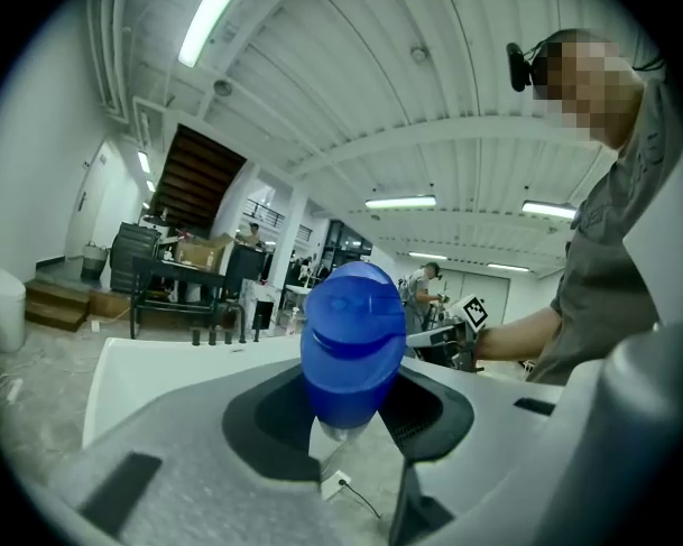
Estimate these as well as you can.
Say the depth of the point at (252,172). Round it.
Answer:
239 centimetres.
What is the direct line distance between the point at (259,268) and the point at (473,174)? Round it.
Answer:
362 centimetres.
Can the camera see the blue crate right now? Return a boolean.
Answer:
False
